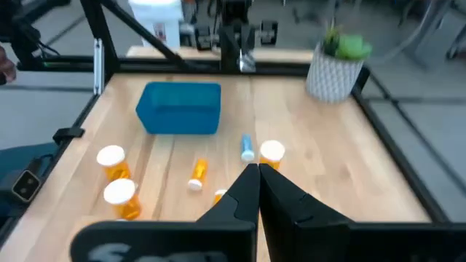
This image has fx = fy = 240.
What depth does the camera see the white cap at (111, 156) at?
It's 41.6 cm away.
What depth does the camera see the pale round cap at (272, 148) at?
It's 44.4 cm away.
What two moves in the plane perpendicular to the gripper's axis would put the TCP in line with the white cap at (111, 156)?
To line the gripper up with the white cap at (111, 156) in its own frame, it should move 22.9 cm to the left and 12.9 cm down.
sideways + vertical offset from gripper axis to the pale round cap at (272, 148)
It's 6.1 cm to the right and 12.9 cm down in the gripper's frame.
